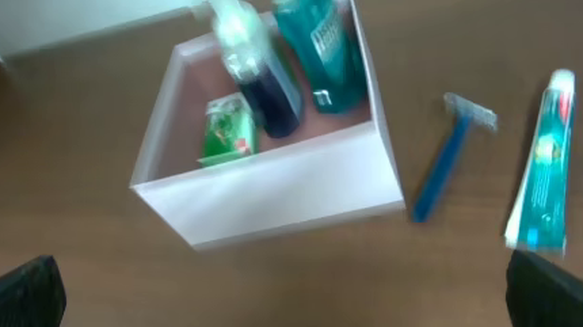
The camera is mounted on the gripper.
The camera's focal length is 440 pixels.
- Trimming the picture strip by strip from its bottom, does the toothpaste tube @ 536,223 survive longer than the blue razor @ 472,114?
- No
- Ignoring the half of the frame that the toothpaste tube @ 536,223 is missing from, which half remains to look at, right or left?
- Right
